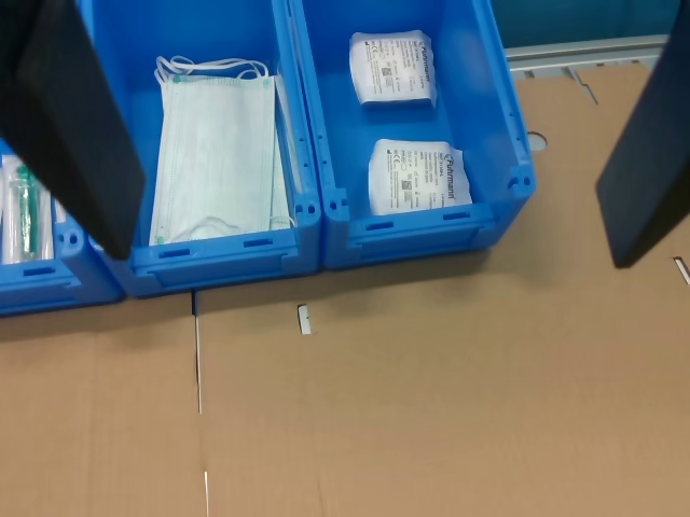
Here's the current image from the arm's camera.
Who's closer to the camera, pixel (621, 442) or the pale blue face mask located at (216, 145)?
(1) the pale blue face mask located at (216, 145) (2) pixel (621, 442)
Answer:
2
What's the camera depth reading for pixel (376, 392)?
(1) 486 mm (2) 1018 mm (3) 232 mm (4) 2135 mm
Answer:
1
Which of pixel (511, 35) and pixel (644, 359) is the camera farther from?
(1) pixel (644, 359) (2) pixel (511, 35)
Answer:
2
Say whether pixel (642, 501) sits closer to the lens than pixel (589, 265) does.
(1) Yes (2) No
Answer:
1
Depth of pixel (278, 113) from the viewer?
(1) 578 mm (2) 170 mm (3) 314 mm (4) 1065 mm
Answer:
1
